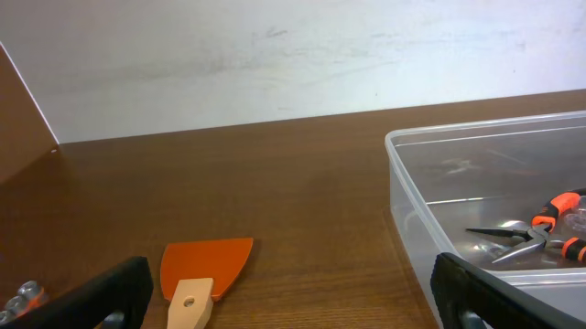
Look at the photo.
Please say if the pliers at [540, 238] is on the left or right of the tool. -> Right.
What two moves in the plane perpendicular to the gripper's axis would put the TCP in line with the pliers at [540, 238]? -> 0.232 meters right, 0.111 meters down.
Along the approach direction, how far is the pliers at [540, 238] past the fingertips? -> ~0.147 meters.
